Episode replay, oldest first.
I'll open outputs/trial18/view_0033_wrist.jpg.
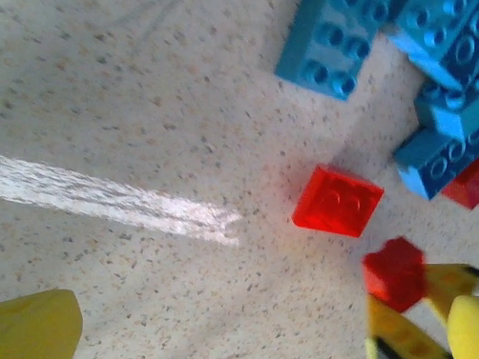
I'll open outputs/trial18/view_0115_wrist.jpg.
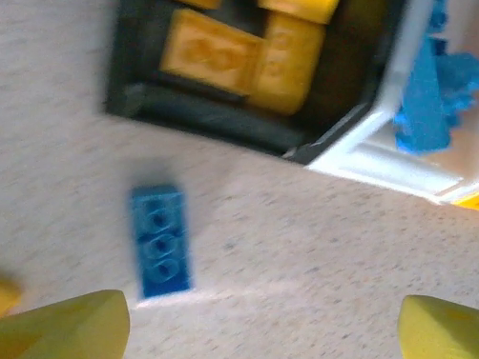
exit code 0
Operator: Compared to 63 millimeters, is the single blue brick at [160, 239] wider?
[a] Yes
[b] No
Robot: b
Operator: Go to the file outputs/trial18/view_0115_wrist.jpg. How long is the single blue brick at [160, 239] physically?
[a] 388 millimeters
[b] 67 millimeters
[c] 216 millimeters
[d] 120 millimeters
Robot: b
